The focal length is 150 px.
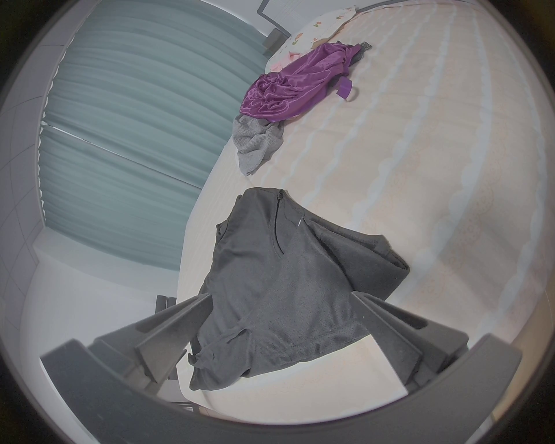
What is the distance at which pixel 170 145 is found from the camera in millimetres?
1185

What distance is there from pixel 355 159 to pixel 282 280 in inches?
7.04

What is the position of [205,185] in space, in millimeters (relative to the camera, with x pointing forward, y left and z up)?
(1192, 616, 313)

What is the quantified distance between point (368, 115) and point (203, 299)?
0.908ft

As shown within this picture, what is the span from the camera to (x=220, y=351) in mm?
238

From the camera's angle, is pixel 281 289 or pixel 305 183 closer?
pixel 281 289

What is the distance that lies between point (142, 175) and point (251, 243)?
1772 millimetres

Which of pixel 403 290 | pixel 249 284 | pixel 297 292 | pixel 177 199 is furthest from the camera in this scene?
pixel 177 199

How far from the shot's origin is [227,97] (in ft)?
3.66

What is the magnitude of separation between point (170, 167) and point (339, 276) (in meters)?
1.77

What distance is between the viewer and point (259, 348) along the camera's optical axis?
0.566 feet

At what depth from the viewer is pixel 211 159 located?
142.7 cm

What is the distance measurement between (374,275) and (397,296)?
2.7 centimetres

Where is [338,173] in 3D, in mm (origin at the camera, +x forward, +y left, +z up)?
(183, -80, 63)

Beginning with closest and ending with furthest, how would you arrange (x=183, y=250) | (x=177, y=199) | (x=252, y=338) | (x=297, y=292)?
(x=297, y=292), (x=252, y=338), (x=183, y=250), (x=177, y=199)

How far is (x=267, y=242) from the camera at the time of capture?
0.25 meters

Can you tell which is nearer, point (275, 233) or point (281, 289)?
point (281, 289)

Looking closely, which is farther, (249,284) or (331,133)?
(249,284)

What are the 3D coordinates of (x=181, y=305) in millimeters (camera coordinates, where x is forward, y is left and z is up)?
(66, 52, -45)

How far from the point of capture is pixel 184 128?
114.8 cm

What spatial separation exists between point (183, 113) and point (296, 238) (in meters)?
1.62

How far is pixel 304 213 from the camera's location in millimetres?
203

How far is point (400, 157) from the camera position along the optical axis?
0.12 m
